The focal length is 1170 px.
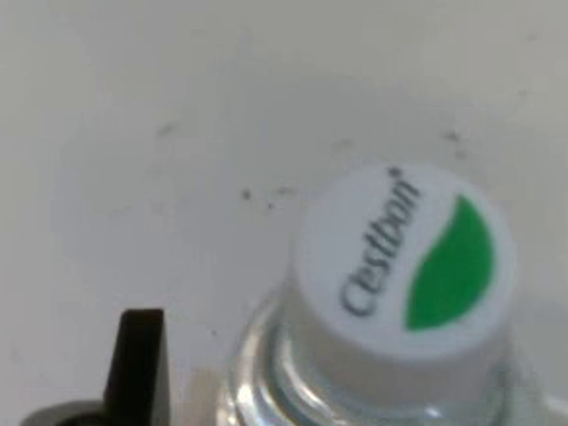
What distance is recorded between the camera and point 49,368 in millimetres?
357

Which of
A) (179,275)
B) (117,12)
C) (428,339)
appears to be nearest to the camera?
(428,339)

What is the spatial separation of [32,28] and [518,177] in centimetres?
17.9

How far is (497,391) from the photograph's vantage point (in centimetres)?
19.8

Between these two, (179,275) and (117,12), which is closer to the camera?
(179,275)

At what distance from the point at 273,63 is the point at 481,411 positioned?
23.3 centimetres

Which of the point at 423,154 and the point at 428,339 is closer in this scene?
the point at 428,339

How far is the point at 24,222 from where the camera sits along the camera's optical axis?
1.251 ft

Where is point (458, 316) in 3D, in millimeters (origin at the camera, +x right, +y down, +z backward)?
(25, 15, -170)

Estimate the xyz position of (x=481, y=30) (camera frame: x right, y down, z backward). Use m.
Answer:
(0.070, -0.065, -0.419)

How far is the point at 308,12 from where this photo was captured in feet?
1.39

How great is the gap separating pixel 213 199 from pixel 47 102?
0.232ft

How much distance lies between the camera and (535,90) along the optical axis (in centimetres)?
40.6

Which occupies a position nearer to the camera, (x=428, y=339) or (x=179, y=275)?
(x=428, y=339)

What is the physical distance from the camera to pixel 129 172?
39.1cm

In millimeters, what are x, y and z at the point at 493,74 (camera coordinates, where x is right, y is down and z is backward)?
(72, -48, -409)

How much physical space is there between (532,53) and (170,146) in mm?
130

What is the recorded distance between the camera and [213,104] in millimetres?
404

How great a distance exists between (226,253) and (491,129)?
9.9cm

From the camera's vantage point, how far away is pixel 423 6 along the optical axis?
424 millimetres

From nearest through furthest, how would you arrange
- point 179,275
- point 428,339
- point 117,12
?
point 428,339, point 179,275, point 117,12

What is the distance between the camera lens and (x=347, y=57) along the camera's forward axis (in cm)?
41.4
